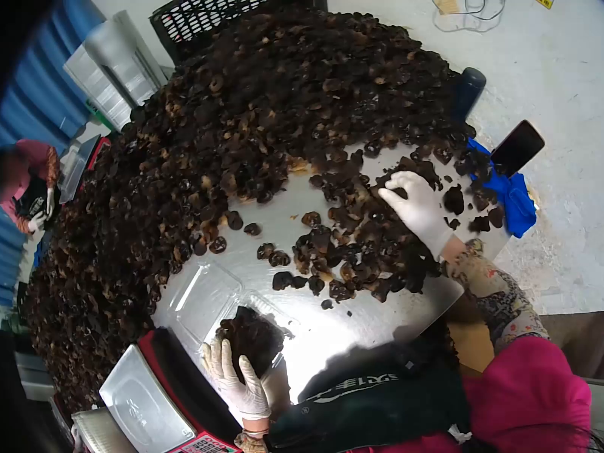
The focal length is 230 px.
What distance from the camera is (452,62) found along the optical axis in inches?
14.17

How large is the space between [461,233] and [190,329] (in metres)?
0.625

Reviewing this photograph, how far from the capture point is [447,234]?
29.4 cm

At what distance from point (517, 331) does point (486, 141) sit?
49.2 cm

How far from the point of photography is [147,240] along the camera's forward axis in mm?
477

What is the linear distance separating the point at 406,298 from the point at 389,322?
0.180ft

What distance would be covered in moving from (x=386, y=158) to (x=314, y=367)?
0.470m

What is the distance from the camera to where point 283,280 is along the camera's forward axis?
0.422 m

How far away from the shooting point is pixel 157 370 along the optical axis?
32.3cm

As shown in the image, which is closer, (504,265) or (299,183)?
(299,183)

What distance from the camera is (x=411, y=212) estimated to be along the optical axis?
0.319 metres

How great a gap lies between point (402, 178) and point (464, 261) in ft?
0.543

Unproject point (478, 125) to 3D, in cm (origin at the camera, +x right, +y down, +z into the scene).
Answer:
(45.1, -27.2, 43.2)

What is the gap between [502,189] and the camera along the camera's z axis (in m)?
0.388

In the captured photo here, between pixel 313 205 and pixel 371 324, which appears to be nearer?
pixel 371 324

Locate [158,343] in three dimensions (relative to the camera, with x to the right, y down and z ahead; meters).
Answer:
(-0.344, 0.263, 0.410)

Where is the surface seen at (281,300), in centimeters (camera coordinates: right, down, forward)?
(-4.1, 13.8, 42.0)

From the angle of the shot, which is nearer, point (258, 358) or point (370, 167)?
point (258, 358)

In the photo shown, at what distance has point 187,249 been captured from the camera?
1.558ft

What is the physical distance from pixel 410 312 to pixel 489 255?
0.769 feet

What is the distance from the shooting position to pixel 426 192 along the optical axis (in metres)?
0.317
